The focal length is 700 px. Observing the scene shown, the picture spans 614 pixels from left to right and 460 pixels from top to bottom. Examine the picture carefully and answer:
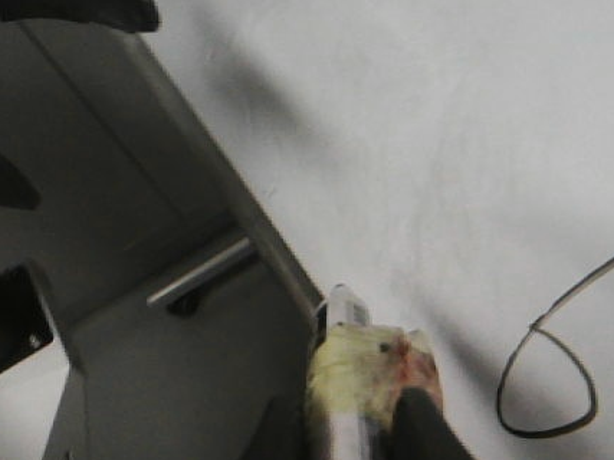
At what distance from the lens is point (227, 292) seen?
55.54 inches

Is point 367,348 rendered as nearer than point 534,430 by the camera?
Yes

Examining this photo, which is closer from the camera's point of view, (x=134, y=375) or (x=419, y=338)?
(x=419, y=338)

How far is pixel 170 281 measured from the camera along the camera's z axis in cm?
143.4

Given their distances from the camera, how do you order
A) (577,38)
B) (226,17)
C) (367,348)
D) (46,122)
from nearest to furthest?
(367,348)
(577,38)
(226,17)
(46,122)

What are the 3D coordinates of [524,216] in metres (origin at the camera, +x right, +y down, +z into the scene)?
(0.076, -0.005, 0.243)

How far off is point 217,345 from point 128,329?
0.214 m

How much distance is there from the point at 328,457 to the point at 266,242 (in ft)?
0.927

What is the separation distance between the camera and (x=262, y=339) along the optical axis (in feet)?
4.355

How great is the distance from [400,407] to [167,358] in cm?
133.2

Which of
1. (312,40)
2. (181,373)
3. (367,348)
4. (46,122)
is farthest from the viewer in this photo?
(181,373)

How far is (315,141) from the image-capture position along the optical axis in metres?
0.344

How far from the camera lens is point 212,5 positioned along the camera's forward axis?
42.4 centimetres

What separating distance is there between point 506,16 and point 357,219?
112 millimetres

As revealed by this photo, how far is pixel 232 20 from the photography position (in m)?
0.407

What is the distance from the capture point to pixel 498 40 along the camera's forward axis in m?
0.250

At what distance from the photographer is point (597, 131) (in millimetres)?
219

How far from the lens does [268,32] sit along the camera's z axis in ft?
1.242

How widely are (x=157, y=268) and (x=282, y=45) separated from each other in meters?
1.151

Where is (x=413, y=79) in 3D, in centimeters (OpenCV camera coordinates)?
(4.3, -6.1, 28.7)

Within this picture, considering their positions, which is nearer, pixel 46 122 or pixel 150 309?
pixel 46 122

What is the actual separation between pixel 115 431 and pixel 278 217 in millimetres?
1104

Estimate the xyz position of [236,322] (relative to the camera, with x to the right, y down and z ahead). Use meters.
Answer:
(-0.136, 0.180, 1.367)
